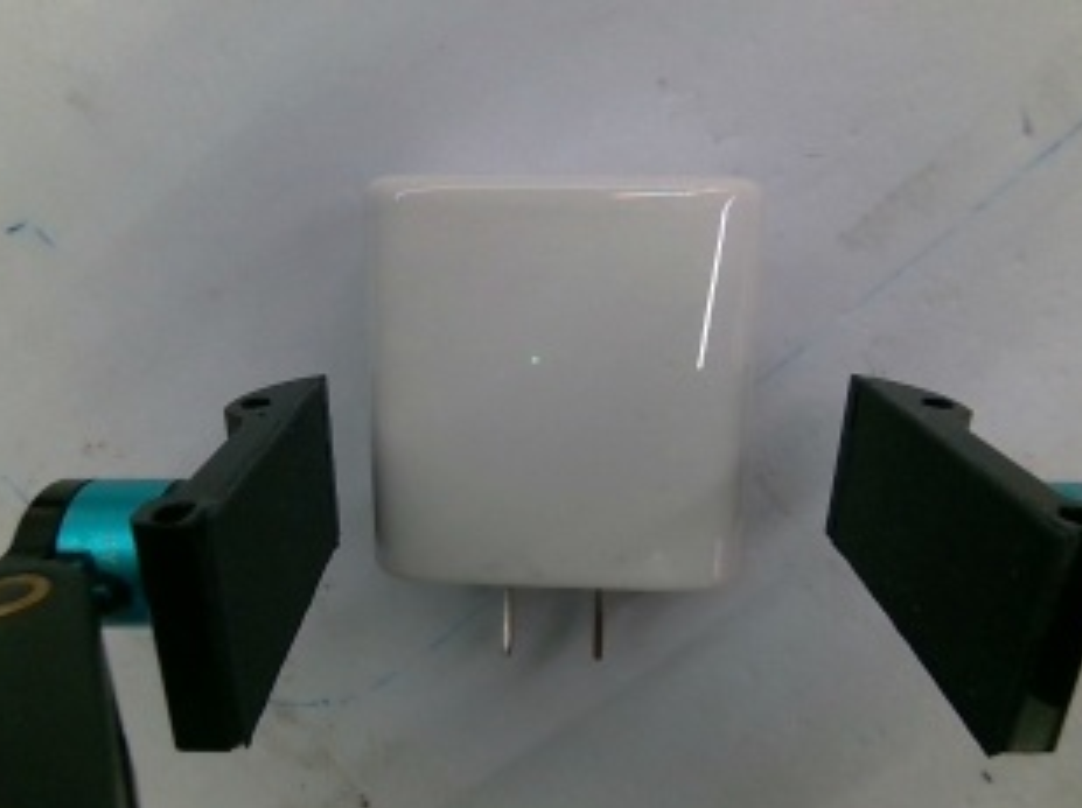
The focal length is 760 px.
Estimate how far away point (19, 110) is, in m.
0.111
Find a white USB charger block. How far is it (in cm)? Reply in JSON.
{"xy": [565, 288], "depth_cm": 9.2}
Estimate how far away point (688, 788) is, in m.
0.126
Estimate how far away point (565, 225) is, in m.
0.091
